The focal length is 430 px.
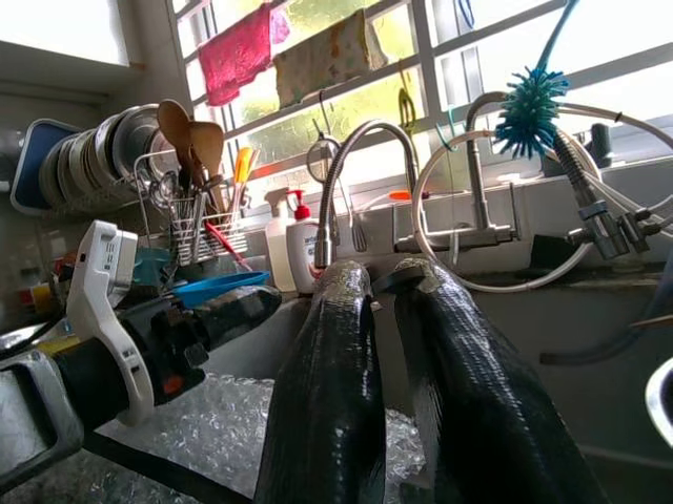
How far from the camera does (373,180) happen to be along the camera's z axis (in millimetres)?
797

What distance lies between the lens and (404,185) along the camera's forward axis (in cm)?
77.2

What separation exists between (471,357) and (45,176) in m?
1.200

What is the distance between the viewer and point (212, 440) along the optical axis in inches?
8.19

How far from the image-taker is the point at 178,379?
246mm

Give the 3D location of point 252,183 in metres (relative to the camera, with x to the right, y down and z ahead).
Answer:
(-0.189, -0.137, 0.945)

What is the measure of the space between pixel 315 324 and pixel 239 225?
0.870 m

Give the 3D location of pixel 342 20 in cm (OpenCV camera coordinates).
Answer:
(1.1, -39.7, 73.9)

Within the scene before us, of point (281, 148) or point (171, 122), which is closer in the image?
point (171, 122)

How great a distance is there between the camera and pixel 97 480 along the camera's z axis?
21.6 cm

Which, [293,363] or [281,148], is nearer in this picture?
[293,363]

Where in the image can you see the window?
(347, 96)

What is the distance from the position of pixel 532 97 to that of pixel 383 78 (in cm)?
35.8

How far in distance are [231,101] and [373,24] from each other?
0.368 m

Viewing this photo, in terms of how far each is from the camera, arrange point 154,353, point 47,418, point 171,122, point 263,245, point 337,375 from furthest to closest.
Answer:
point 263,245
point 171,122
point 154,353
point 47,418
point 337,375

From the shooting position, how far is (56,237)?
110.9 centimetres

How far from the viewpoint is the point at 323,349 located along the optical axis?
65 mm

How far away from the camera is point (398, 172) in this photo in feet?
2.528
